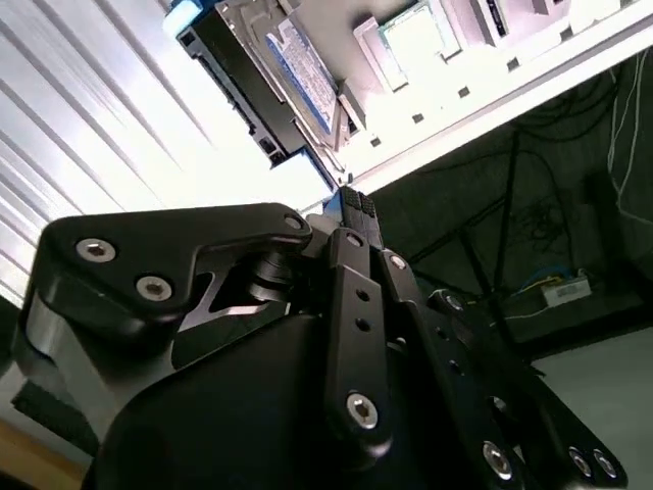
Q1. distance from camera to pixel (x=334, y=29)?
1: 6.8 centimeters
2: 3.3 centimeters
3: 14.0 centimeters
4: 29.1 centimeters
A1. 4

Q2. Could you estimate how far the label at (x=300, y=65) is from the camera?
1: 5.4 centimeters
2: 22.9 centimeters
3: 11.1 centimeters
4: 47.1 centimeters
A2. 2

Q3. Estimate the distance from the camera to pixel (x=27, y=181).
1: 8.2 centimeters
2: 38.0 centimeters
3: 17.6 centimeters
A3. 2

Q4. From the label at (x=300, y=65), how far is pixel (x=27, y=181)?
1: 61.1 centimeters
2: 15.9 centimeters
3: 31.2 centimeters
4: 8.1 centimeters
A4. 3

Q5. Guess how far pixel (x=433, y=182) is from the lens.
1: 125.8 centimeters
2: 20.6 centimeters
3: 68.9 centimeters
4: 37.7 centimeters
A5. 1

Q6. Does the camera see pixel (x=216, y=388) at a greater distance than pixel (x=549, y=169)?
1: No
2: Yes
A6. 1

Q7. Give me the direct distance from pixel (x=334, y=29) to pixel (x=191, y=290).
1: 27.2 centimeters
2: 17.3 centimeters
3: 11.0 centimeters
A7. 1

Q8. Which of these is closer to the viewer: pixel (x=421, y=143) or pixel (x=191, y=290)?
1: pixel (x=421, y=143)
2: pixel (x=191, y=290)
A8. 2

